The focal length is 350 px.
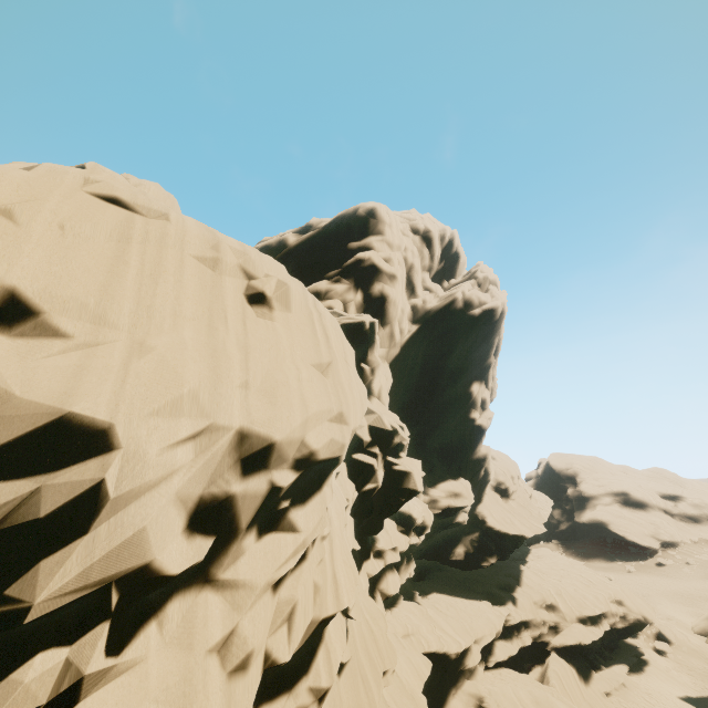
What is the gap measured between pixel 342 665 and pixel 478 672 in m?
23.8

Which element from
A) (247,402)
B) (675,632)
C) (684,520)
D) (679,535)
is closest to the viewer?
(247,402)

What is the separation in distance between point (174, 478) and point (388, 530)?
68.2 feet

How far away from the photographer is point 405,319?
30281 mm

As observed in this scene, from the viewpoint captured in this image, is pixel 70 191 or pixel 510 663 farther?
pixel 510 663

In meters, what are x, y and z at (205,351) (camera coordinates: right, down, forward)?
(-3.13, -0.06, 7.45)

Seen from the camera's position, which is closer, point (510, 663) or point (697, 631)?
point (510, 663)

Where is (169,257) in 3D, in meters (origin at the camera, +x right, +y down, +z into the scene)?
(-4.74, -2.49, 9.10)

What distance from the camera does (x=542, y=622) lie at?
114ft

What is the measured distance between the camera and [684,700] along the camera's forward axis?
31.7m

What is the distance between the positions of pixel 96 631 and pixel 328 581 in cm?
498

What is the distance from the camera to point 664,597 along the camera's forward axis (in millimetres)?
52312

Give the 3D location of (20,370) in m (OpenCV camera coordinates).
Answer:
(-5.26, 0.25, 5.58)

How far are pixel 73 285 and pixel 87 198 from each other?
347cm

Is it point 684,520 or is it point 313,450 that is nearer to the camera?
point 313,450

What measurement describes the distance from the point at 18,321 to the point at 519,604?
44235 mm

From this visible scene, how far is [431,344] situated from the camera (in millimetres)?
33094

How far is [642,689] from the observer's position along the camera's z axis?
32.8 metres

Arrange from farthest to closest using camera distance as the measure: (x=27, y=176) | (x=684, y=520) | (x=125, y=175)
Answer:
(x=684, y=520) → (x=125, y=175) → (x=27, y=176)

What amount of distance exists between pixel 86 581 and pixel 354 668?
10.6 metres

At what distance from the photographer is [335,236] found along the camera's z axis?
94.6 feet

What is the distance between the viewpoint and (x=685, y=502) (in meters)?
76.7

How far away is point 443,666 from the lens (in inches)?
984
